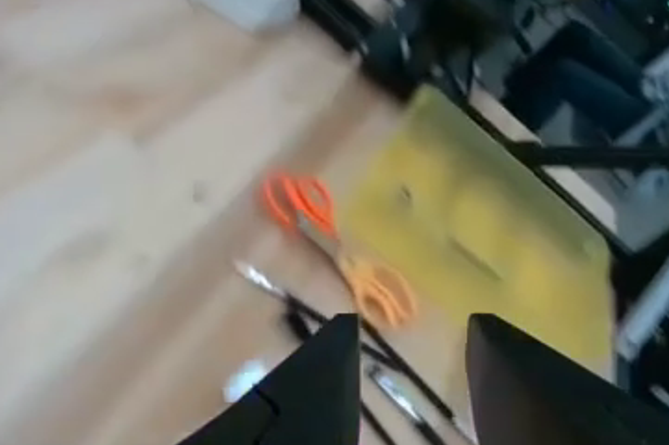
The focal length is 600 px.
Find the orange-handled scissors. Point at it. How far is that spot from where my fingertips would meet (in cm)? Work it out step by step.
Where the fingertips would meet: pixel (422, 343), depth ≈ 11.0 cm
Orange-handled scissors: pixel (299, 203), depth ≈ 48.5 cm
Forward = object depth - fingertip depth = 48.5 - 11.0 = 37.5 cm
Right of the fingertips ≈ -6.5 cm
Down from the fingertips ≈ -4.7 cm
Distance = sqrt(forward^2 + right^2 + down^2) = sqrt(37.5^2 + (-6.5)^2 + (-4.7)^2) = 38.3 cm
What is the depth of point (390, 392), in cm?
43.0
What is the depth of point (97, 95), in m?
0.433
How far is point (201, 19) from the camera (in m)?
0.558
